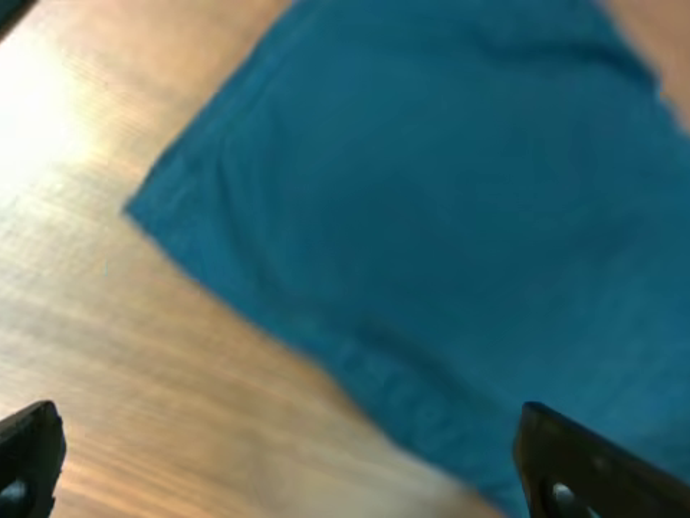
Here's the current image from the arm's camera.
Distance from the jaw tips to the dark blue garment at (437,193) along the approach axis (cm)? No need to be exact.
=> 20 cm.
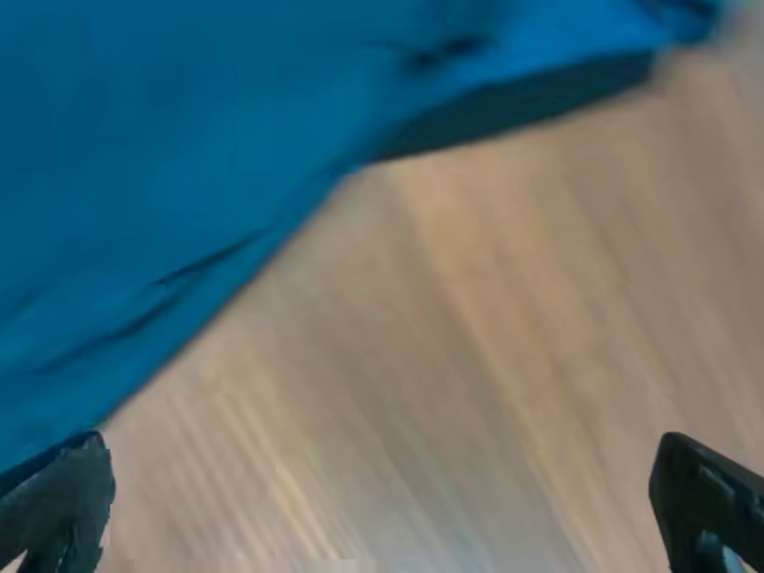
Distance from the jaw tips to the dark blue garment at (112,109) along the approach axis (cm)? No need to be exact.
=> 18 cm.
